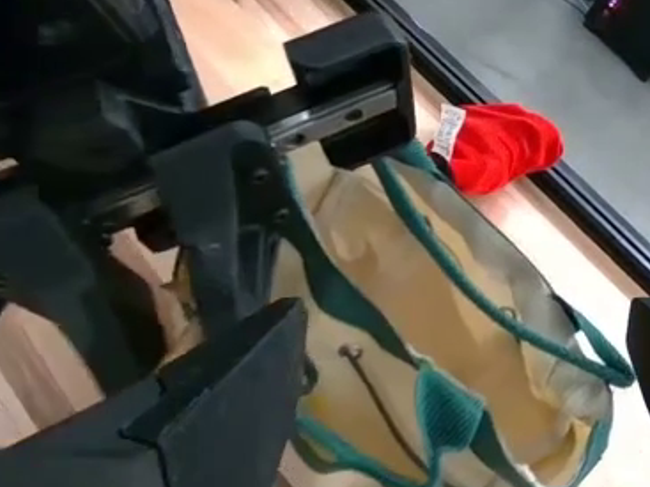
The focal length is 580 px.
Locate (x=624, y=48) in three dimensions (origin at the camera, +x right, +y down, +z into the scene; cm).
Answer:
(151.4, -99.1, 265.4)

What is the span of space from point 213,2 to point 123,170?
1.328ft

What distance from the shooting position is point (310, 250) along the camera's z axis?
20.7 cm

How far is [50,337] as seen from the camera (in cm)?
32.4

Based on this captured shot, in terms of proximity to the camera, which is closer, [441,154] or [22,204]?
[22,204]

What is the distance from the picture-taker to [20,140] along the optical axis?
0.15m

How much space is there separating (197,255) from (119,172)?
0.04 meters

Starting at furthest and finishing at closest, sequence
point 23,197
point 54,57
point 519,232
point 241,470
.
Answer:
point 519,232
point 23,197
point 54,57
point 241,470

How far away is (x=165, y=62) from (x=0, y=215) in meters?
0.06

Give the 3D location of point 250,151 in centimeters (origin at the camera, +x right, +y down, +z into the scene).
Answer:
(-1.9, -2.5, 15.9)

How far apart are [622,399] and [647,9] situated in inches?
110.04

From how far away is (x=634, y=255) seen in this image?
1.514 ft

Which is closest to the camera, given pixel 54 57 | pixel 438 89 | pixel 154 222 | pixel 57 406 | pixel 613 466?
pixel 54 57

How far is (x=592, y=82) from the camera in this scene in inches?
98.94

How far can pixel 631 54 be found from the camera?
2.64 metres

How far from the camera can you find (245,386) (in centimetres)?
8.0

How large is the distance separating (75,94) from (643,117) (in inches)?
112.44

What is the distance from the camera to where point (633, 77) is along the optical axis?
2.67 metres

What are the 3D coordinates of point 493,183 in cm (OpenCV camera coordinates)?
(13.2, -4.7, 43.1)

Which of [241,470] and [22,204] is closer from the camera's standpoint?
[241,470]

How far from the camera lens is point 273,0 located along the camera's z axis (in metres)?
0.55

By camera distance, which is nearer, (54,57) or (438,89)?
(54,57)

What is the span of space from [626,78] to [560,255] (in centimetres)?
268.1
